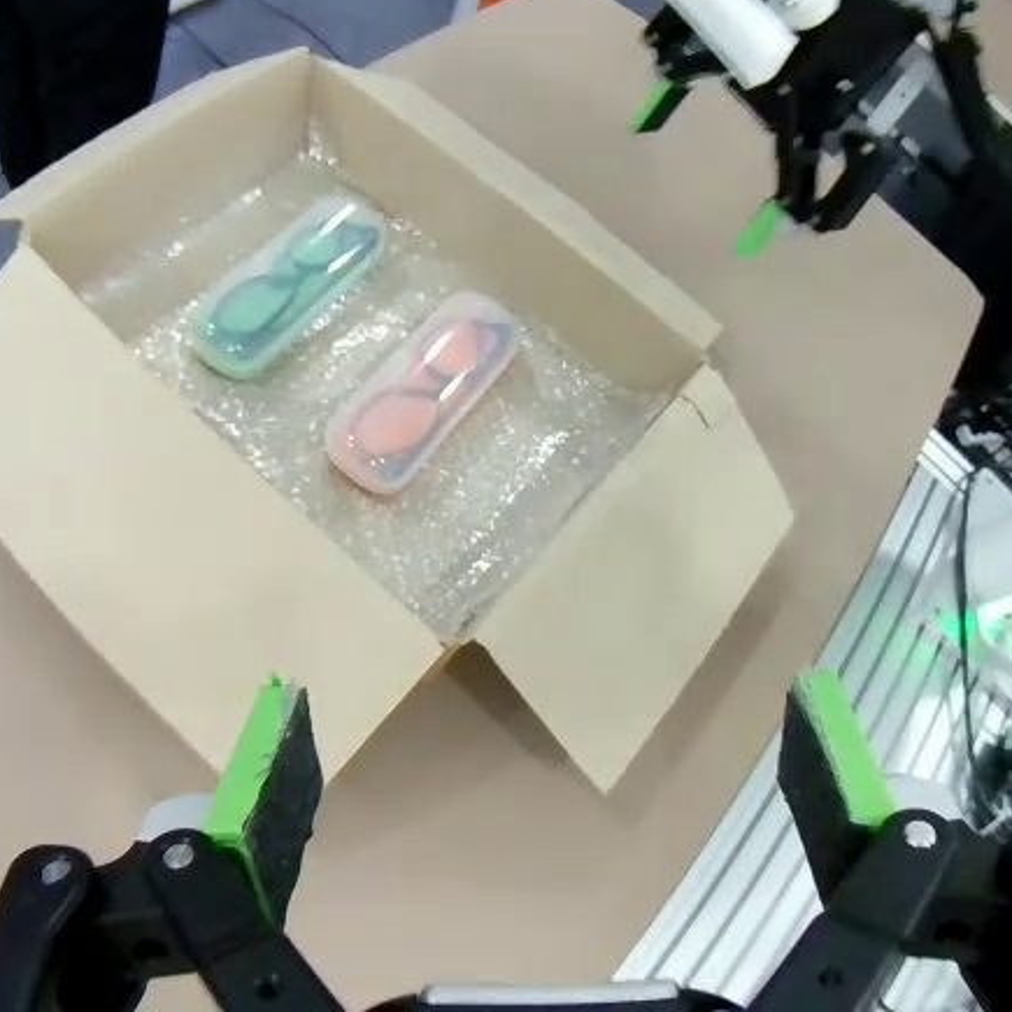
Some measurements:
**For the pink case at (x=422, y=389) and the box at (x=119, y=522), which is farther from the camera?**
The pink case is more distant.

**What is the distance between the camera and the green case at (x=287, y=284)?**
The green case at (x=287, y=284) sits about 53 centimetres away.

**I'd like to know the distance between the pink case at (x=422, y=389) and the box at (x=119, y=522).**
Just about 22 centimetres.

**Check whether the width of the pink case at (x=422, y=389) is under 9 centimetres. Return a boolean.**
True

